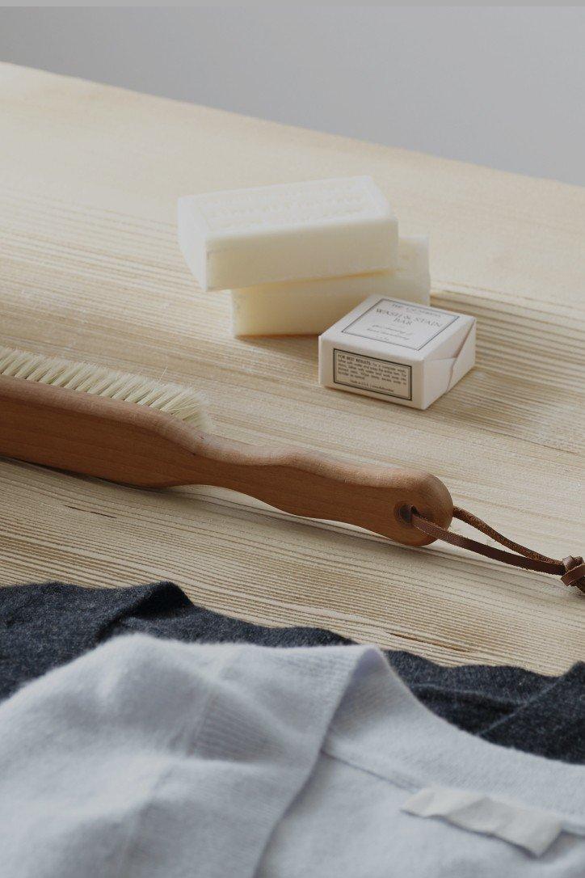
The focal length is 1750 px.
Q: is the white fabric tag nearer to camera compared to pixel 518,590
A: yes
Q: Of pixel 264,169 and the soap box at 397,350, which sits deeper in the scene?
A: pixel 264,169
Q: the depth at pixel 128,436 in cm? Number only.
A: 73.6
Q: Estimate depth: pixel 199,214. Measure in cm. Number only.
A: 84.3
